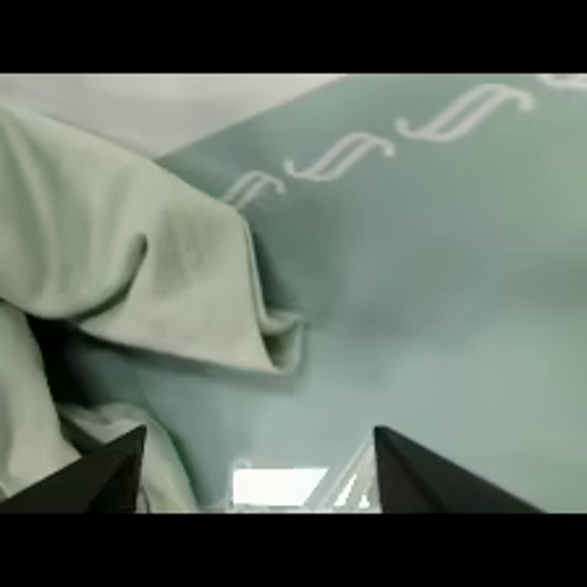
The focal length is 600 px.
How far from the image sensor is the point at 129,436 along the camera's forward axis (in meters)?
0.182

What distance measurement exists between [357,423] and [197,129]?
0.113 metres

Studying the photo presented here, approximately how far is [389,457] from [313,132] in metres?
0.099

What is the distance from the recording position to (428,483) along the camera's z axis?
0.152 m

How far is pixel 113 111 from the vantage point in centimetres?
20.9

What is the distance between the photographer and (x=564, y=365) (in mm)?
167

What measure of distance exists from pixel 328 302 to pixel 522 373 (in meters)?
0.062

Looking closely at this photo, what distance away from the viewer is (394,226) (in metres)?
0.175

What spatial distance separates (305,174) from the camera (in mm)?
183

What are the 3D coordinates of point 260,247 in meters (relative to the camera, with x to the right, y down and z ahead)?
(0.002, -0.027, 0.202)

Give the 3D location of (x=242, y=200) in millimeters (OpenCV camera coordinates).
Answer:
(-4, -42, 198)

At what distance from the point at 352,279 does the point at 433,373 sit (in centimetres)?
3.9

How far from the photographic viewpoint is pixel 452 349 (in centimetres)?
18.2

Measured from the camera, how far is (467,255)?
168 millimetres

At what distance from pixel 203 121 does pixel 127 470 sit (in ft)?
0.364

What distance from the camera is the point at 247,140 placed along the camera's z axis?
0.188 m

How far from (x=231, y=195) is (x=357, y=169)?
4.5 cm

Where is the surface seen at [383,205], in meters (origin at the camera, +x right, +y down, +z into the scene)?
(0.037, -0.035, 0.174)
